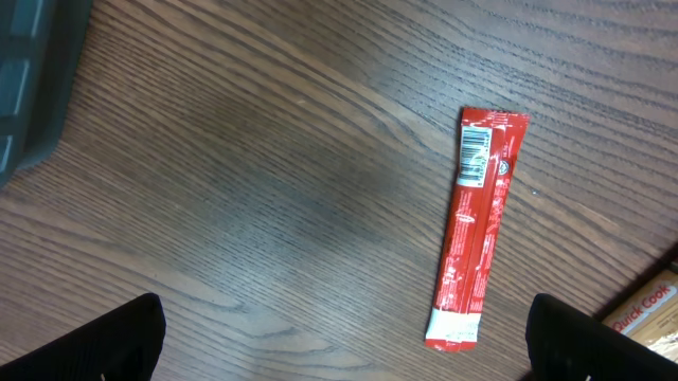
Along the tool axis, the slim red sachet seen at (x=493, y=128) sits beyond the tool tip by 113 mm.
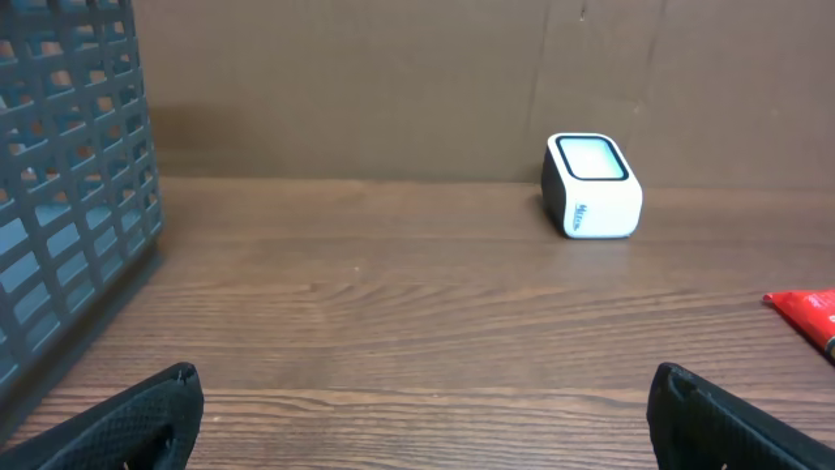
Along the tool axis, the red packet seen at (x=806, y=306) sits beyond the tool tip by 223 mm.
